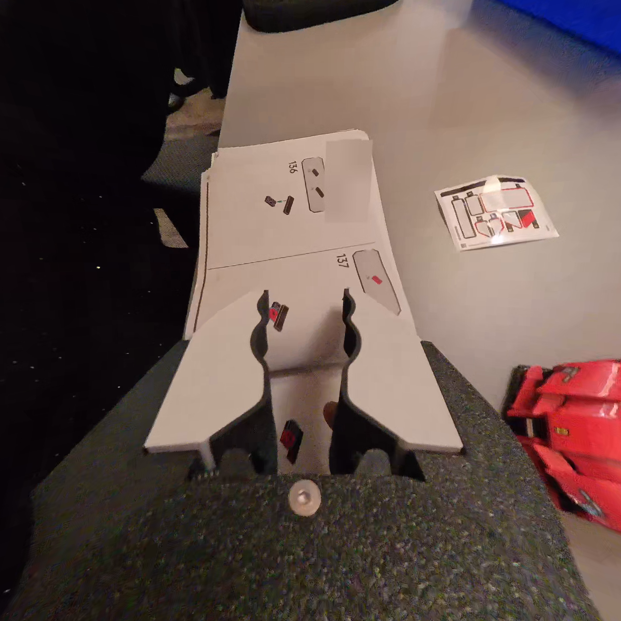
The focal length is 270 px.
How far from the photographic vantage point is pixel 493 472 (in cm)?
5.8

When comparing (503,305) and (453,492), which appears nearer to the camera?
(453,492)

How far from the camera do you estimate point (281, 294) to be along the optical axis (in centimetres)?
18.1

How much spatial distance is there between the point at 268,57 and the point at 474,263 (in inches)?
11.82

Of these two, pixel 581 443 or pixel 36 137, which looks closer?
pixel 581 443

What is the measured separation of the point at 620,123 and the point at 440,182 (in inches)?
5.76

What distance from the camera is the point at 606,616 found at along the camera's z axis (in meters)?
0.113

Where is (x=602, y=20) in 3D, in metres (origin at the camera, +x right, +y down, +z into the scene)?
(0.233, -0.232, 0.218)

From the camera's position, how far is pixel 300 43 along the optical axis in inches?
11.43

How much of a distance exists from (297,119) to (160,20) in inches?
4.63

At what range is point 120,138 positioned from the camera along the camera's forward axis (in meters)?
0.223

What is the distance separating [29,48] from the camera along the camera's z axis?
15.8 cm

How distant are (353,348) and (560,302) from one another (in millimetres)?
148

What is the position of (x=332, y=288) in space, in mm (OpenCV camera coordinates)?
(14, -14, 179)

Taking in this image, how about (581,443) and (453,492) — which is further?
(581,443)

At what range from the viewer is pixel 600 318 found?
0.157 m

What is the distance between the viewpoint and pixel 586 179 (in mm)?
193

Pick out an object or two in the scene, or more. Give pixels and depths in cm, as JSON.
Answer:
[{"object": "sticker sheet", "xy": [495, 212], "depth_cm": 18.8}, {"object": "car", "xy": [576, 438], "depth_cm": 11.8}, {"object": "open instruction booklet", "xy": [290, 212], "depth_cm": 20.6}]
